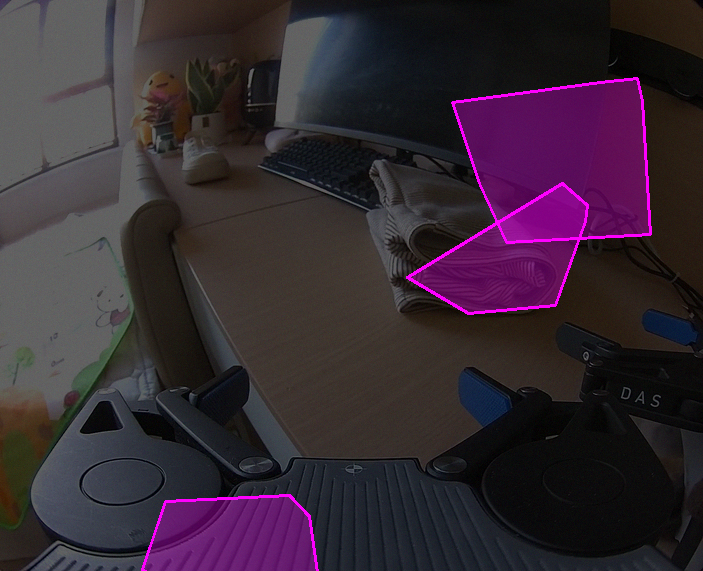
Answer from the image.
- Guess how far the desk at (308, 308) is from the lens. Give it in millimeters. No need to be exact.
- 283 mm
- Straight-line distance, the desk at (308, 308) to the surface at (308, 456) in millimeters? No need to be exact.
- 139 mm
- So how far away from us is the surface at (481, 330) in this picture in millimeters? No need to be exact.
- 262 mm
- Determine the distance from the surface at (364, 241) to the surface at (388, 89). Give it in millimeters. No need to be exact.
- 282 mm
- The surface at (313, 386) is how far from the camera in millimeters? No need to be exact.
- 212 mm
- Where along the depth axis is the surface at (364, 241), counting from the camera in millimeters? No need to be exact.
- 390 mm
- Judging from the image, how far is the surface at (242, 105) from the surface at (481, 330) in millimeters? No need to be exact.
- 1312 mm
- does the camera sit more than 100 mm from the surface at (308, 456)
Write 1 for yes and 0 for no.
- 1
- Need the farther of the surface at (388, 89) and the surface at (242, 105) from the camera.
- the surface at (242, 105)
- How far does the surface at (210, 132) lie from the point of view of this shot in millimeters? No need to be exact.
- 1064 mm
